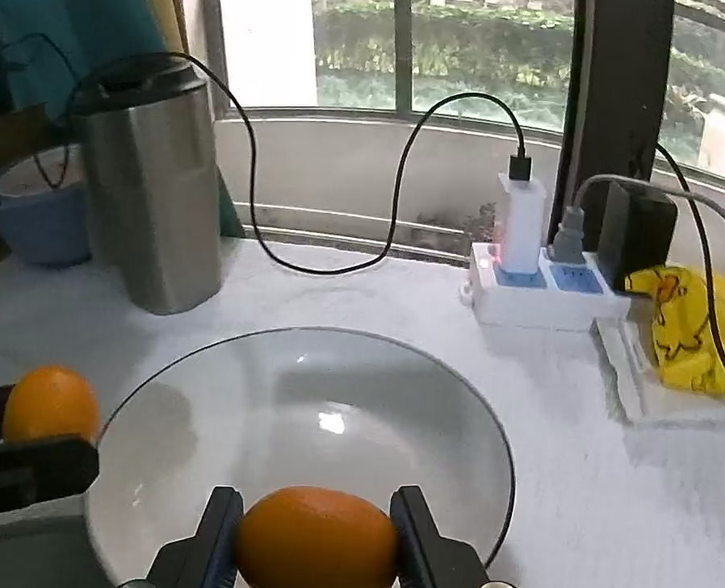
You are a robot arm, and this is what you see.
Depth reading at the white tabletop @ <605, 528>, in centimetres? 18.8 cm.
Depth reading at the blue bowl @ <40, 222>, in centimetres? 33.6 cm.
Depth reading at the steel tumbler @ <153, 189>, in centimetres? 28.0 cm.
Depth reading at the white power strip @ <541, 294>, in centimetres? 31.0 cm.
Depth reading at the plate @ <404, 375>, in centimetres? 24.6 cm.
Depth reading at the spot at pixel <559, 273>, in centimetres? 32.7 cm.
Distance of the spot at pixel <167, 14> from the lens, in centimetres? 32.1 cm.
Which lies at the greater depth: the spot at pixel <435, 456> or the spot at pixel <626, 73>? The spot at pixel <626, 73>.
